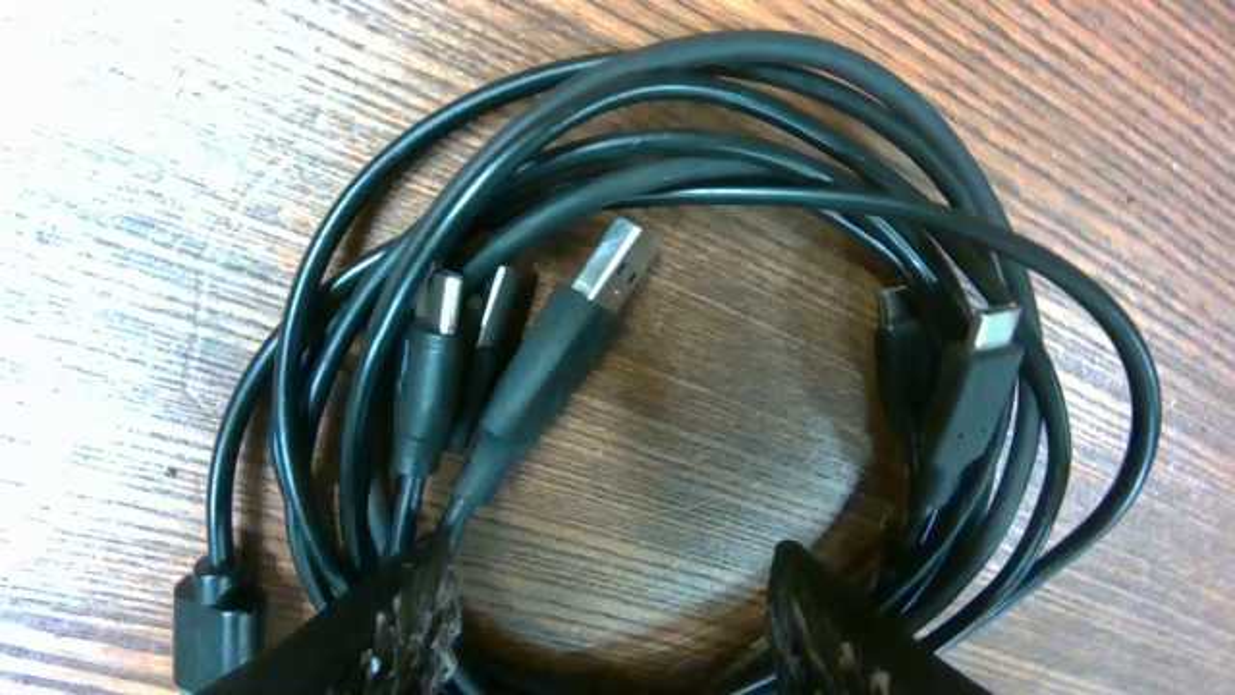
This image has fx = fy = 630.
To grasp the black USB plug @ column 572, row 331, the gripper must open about 0.4in.
